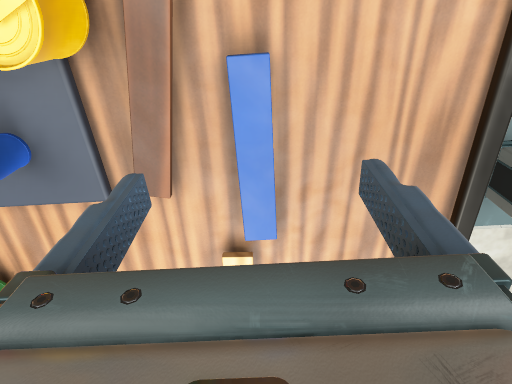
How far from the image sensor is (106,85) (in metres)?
0.243

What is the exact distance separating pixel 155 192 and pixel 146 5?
138mm

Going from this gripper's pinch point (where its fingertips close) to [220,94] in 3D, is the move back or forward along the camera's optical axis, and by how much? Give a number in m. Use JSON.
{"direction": "forward", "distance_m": 0.082}

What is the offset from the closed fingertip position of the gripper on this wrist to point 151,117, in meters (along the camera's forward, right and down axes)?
(0.071, -0.077, -0.051)

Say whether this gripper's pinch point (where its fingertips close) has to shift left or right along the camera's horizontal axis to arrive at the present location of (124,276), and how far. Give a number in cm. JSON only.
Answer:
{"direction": "left", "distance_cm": 3.1}

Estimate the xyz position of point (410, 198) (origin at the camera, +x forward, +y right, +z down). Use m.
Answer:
(0.121, 0.060, 0.003)

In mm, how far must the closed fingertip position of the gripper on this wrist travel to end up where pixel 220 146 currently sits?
113

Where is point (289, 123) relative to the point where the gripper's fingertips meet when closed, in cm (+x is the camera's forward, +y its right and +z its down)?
(9.3, 2.9, -5.2)

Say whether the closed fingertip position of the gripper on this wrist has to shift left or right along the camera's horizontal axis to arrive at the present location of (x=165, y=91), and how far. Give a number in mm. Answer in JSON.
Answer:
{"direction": "left", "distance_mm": 63}

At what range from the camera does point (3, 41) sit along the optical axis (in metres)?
0.171

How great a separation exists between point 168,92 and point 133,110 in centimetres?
3.1

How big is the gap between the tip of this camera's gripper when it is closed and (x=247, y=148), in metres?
0.088

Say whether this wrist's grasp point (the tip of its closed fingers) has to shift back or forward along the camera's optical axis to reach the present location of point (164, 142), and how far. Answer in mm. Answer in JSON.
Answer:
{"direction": "forward", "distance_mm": 81}

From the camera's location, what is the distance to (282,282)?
0.072 m

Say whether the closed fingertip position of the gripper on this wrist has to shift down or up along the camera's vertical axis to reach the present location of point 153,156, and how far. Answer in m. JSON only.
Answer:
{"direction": "up", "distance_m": 0.024}

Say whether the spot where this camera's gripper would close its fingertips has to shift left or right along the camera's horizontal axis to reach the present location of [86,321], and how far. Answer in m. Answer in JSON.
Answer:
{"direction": "left", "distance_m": 0.034}

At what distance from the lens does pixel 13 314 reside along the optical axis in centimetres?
6.9

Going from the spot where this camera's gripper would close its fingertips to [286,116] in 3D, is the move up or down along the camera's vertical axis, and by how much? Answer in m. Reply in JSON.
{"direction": "up", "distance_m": 0.057}

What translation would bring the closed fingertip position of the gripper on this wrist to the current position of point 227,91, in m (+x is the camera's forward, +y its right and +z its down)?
(0.081, -0.021, -0.074)

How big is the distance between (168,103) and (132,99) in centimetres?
2.6
